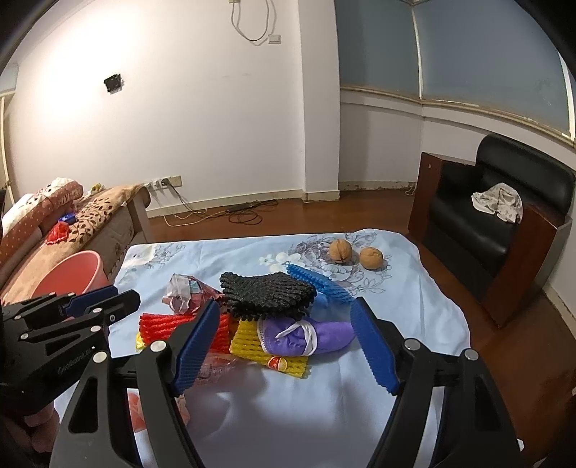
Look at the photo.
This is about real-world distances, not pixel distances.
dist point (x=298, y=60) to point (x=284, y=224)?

In the real scene, point (x=298, y=60) and point (x=284, y=224) are separated by 1.24 m, point to point.

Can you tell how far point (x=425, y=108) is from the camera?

Along the camera's viewing axis, point (x=425, y=108) is 1.54 m out.

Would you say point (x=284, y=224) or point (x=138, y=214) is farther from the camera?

For point (x=284, y=224) versus point (x=138, y=214), the deeper object is point (x=284, y=224).

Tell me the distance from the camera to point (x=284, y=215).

Point (x=284, y=215) is at a depth of 1.59 m.

